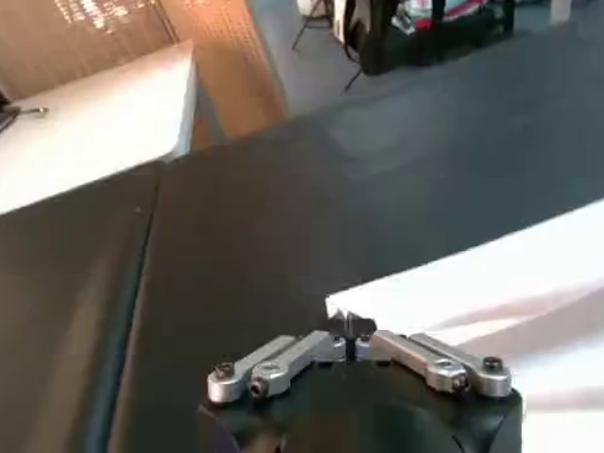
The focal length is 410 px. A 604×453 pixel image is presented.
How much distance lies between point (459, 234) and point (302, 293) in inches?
5.18

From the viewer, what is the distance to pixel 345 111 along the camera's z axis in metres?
0.508

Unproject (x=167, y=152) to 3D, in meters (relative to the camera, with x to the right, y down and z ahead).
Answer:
(-0.188, -0.105, 0.583)

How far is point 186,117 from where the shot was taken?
686 millimetres

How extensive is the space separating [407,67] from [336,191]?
4.216 feet

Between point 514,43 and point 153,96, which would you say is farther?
point 153,96

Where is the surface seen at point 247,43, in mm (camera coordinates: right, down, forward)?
(-123, -423, 946)

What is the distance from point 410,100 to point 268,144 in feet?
0.588

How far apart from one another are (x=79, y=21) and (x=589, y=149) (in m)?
1.275

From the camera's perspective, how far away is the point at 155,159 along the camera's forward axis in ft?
1.905

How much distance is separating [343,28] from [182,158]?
1.484m

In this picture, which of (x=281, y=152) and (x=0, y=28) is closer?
(x=281, y=152)

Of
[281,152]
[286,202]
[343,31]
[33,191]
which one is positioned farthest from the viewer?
[343,31]

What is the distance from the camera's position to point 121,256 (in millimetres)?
427

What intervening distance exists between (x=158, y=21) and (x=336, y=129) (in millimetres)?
931

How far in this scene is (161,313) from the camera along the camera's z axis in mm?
349

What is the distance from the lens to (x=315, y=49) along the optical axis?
9.975ft

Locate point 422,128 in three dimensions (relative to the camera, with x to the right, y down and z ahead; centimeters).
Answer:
(13.1, -10.5, 43.0)

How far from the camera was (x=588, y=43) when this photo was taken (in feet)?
1.475

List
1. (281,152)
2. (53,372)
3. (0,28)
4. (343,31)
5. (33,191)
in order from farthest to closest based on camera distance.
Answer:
(343,31), (0,28), (33,191), (281,152), (53,372)

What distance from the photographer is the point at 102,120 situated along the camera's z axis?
0.772m

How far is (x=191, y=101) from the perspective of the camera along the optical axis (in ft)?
2.517
